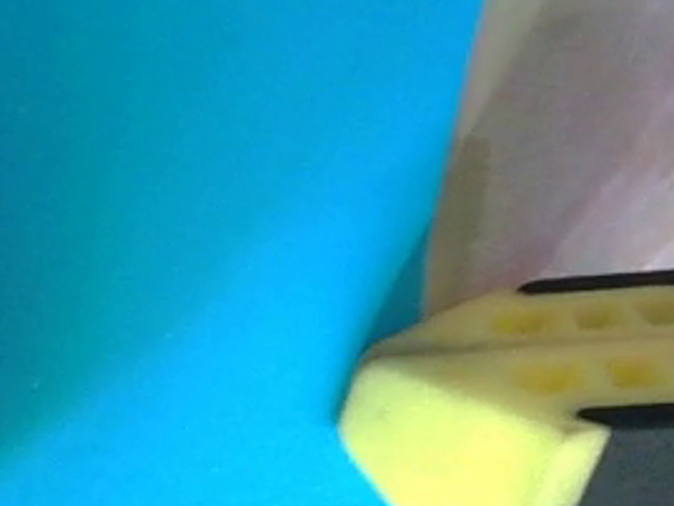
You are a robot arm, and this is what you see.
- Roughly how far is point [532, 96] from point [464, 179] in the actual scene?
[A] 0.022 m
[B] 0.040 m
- A
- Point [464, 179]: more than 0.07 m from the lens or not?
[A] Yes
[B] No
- A
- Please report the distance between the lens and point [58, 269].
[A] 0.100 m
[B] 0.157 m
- A
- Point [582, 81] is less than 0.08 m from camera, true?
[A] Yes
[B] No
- B
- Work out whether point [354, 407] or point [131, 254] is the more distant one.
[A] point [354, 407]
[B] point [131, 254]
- A
